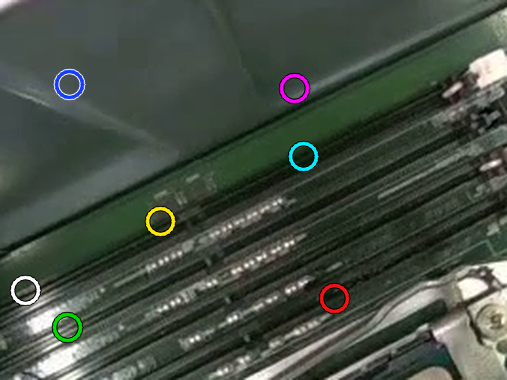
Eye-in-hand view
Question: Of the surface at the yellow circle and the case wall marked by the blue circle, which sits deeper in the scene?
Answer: The surface at the yellow circle is further.

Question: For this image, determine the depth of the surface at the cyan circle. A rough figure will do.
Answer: Maybe 186 millimetres.

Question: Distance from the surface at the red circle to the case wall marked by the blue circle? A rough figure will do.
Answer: Roughly 103 millimetres in a straight line.

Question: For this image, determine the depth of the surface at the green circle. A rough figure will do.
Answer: Estimated at 189 millimetres.

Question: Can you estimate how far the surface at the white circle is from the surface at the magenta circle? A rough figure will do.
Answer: Roughly 80 millimetres in a straight line.

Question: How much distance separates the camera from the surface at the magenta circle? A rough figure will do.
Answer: Depth: 173 millimetres.

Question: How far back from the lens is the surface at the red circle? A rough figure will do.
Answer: About 184 millimetres.

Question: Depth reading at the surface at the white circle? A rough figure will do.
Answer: Somewhere near 190 millimetres.

